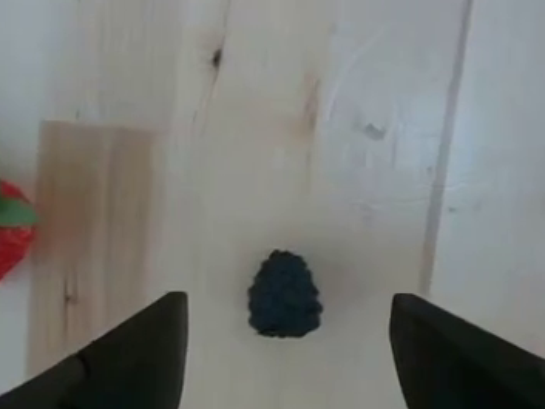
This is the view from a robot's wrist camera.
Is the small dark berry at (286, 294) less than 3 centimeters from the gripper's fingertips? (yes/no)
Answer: No
